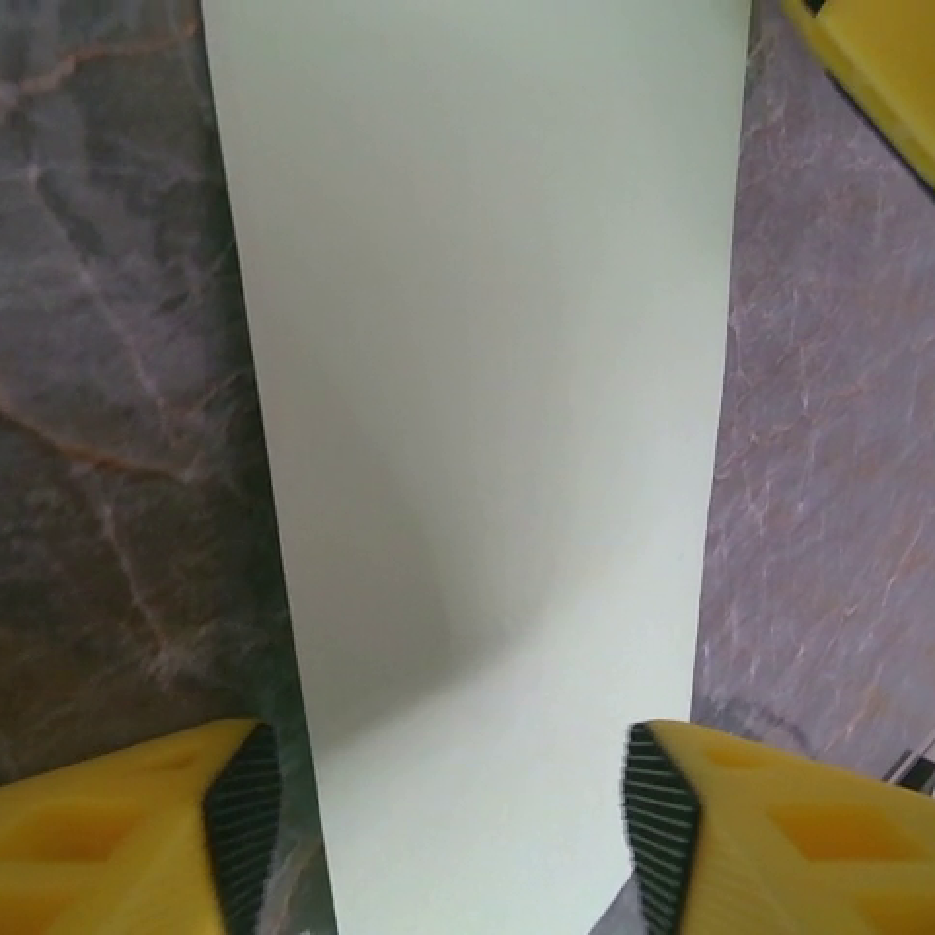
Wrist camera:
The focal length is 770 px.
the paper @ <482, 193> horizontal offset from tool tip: Right by 0.003 metres
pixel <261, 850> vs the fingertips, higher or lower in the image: Lower
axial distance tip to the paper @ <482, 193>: 0.031 metres
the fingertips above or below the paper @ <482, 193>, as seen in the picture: Below
